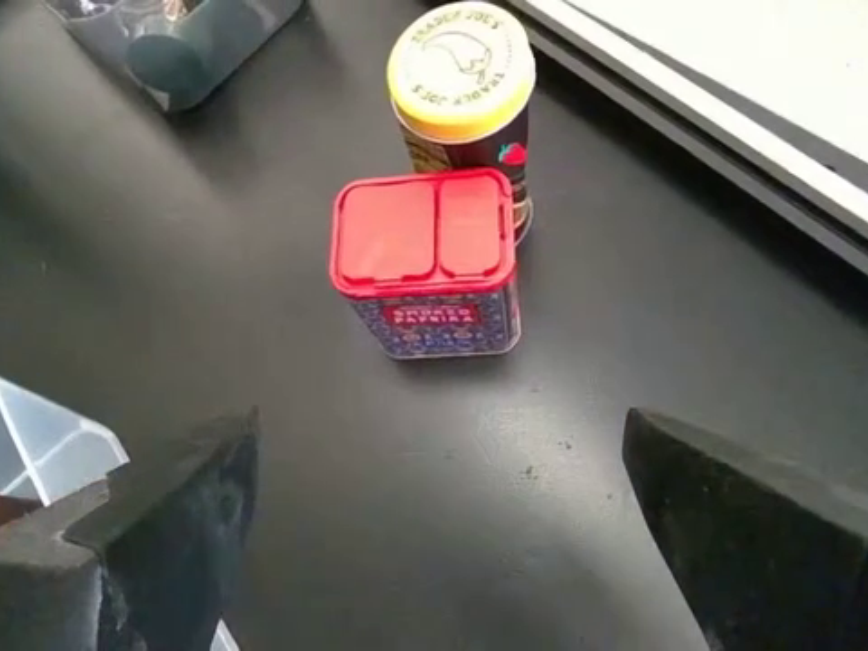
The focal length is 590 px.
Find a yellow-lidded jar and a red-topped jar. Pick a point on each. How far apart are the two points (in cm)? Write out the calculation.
Yellow-lidded jar: pixel (463, 91), depth ≈ 19.3 cm
Red-topped jar: pixel (422, 263), depth ≈ 20.3 cm
Difference across the image ≈ 5.7 cm
Depth difference = 20.3 - 19.3 = 1.0 cm
Straight-line distance = sqrt(difference across the image^2 + depth difference^2) = sqrt(5.7^2 + 1.0^2) = 5.8 cm
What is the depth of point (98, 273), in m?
0.338
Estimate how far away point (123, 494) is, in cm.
7.0
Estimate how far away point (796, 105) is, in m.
0.283
